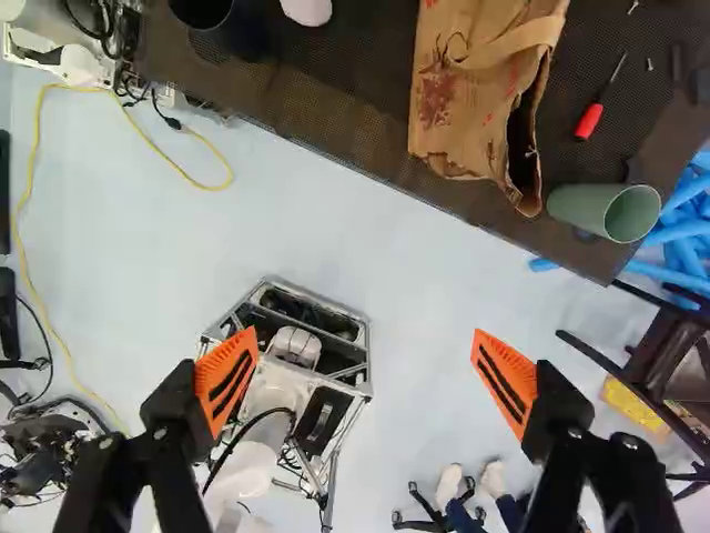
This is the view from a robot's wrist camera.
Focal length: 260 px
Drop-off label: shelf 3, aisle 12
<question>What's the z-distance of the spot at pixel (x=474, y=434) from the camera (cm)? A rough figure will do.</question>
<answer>171 centimetres</answer>
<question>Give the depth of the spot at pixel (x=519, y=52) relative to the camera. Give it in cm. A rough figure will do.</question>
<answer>25 centimetres</answer>
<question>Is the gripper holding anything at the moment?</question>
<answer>No, its orange fingers are open with nothing between them.</answer>
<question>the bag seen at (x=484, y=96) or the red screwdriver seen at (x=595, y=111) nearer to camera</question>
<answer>The bag</answer>
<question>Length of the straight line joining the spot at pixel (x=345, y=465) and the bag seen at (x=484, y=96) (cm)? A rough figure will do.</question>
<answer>204 centimetres</answer>
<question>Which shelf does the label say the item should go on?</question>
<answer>The label says it should go on shelf 3.</answer>
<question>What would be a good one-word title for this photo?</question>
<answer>Workshop</answer>
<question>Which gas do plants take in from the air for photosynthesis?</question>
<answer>Carbon dioxide</answer>
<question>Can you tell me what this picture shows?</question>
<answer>An open gripper with orange fingers is seen above a pale floor, near a dark table with a brown bag, a green cup-like container and a red-handled screwdriver on it.</answer>
